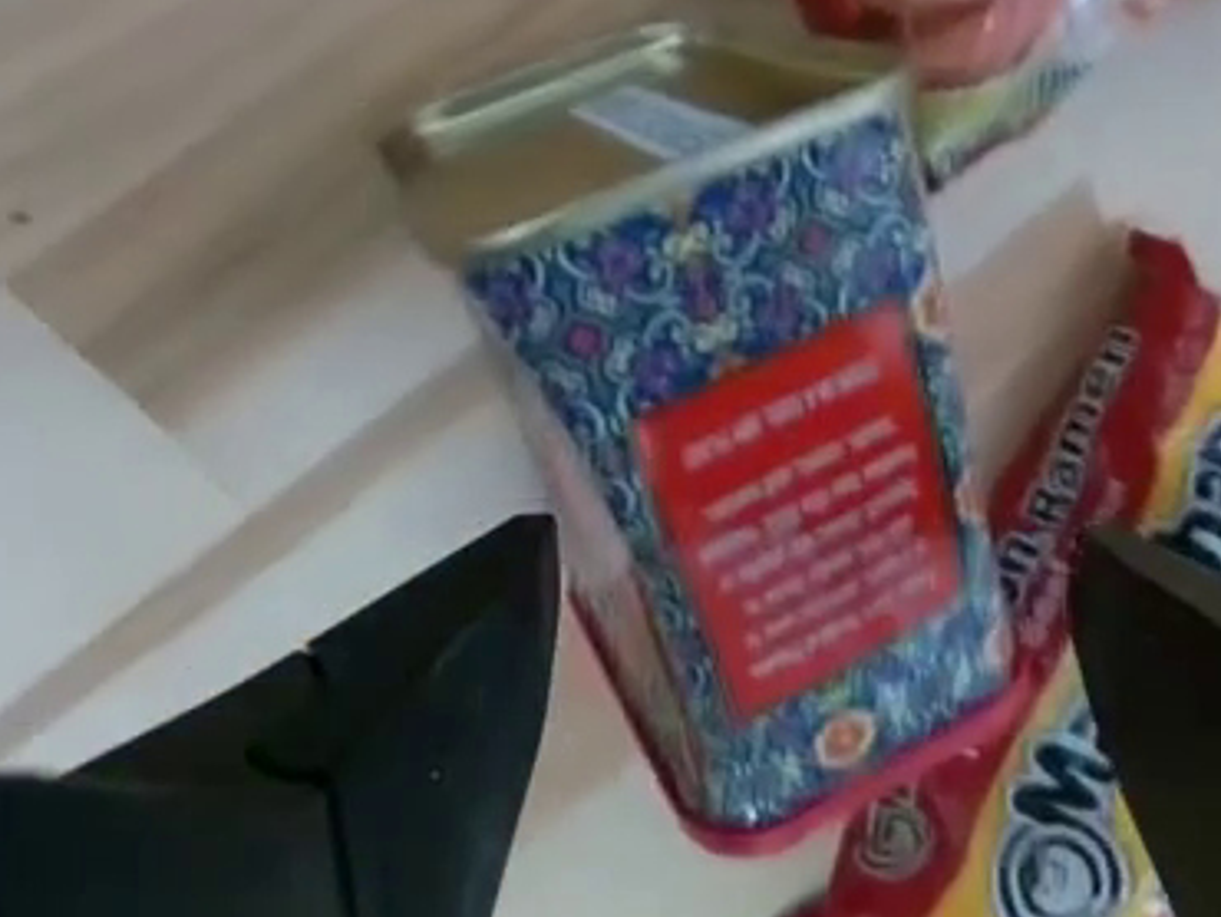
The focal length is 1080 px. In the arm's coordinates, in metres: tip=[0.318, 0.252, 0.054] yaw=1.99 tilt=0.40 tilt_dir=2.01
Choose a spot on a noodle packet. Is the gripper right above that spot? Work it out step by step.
Noodle packet: pixel (1064, 816)
Going straight down, the gripper lands at: (824, 565)
Gap right in the picture ≈ 0.061 m
Gap up in the picture ≈ -0.074 m
Picture right, in the arm's axes = (cos(yaw), sin(yaw)) = (cos(1.99), sin(1.99)) = (-0.407, 0.913)
Picture up, in the arm's axes = (-sin(yaw), cos(yaw)) = (-0.913, -0.407)
Move = gap right * picture right + gap up * picture up = 0.061 * (-0.407, 0.913) + (-0.074) * (-0.913, -0.407) = (0.043, 0.086) m
Target = tip + move = (0.318, 0.252) + (0.043, 0.086) = (0.361, 0.338) m
Length of the move = sqrt(0.043^2 + 0.086^2) = 0.096 m
Lined up (within 0.02 m)? 0.096 >= 0.02, so no
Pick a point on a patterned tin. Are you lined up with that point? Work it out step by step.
Patterned tin: pixel (737, 430)
Going straight down, the gripper lands at: (824, 565)
Gap right in the picture ≈ -0.010 m
Gap up in the picture ≈ 0.017 m
Picture right, in the arm's axes = (cos(yaw), sin(yaw)) = (cos(1.99), sin(1.99)) = (-0.407, 0.913)
Picture up, in the arm's axes = (-sin(yaw), cos(yaw)) = (-0.913, -0.407)
Move = gap right * picture right + gap up * picture up = -0.010 * (-0.407, 0.913) + 0.017 * (-0.913, -0.407) = (-0.011, -0.016) m
Target = tip + move = (0.318, 0.252) + (-0.011, -0.016) = (0.307, 0.236) m
Length of the move = sqrt((-0.011)^2 + (-0.016)^2) = 0.019 m
Lined up (within 0.02 m)? 0.019 < 0.02, so yes
